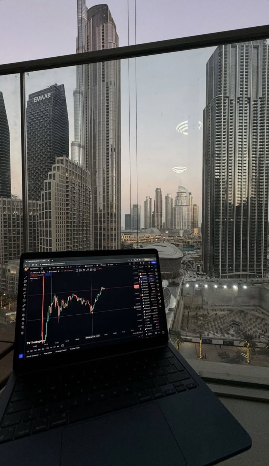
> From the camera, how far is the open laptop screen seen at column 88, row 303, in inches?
The estimated depth of the open laptop screen seen at column 88, row 303 from the camera is 20.6 in.
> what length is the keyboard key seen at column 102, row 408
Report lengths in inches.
The estimated length of the keyboard key seen at column 102, row 408 is 4.4 in.
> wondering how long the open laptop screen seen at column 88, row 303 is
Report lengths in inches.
From one end to the other, the open laptop screen seen at column 88, row 303 is roughly 11.6 in.
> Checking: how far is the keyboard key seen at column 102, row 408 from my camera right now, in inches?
In camera coordinates, the keyboard key seen at column 102, row 408 has a depth of 16.1 in.
